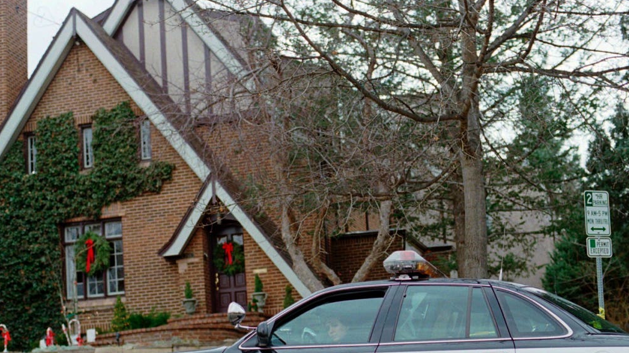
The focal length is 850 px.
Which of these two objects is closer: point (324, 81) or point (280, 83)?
point (280, 83)

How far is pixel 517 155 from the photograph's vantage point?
50.8 feet

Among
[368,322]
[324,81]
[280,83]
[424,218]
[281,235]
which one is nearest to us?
[368,322]

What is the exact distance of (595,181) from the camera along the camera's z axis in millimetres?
16708

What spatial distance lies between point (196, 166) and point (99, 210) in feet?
9.70

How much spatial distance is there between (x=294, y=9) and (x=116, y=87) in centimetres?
713

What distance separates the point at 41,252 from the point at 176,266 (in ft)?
11.9

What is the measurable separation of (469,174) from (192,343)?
308 inches

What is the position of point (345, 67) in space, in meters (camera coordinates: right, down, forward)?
(0.55, -1.92, 15.04)

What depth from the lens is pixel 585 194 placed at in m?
9.08

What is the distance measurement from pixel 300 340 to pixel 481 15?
6807mm

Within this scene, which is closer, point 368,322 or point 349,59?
point 368,322

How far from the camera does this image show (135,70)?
20703mm

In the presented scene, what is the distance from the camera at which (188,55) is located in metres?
21.0

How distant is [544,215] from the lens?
2008 centimetres

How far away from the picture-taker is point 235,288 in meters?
19.5

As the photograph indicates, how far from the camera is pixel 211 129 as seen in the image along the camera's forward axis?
14.4m

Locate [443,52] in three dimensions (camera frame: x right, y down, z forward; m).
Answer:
(2.05, -1.97, 13.52)

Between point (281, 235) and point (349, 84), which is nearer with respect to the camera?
point (349, 84)

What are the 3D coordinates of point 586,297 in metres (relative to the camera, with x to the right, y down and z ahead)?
(7.93, 3.55, 24.75)

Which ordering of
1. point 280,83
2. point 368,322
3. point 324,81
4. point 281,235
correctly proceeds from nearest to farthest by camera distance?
point 368,322, point 280,83, point 324,81, point 281,235

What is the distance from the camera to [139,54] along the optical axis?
71.7ft

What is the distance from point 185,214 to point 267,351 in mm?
12754
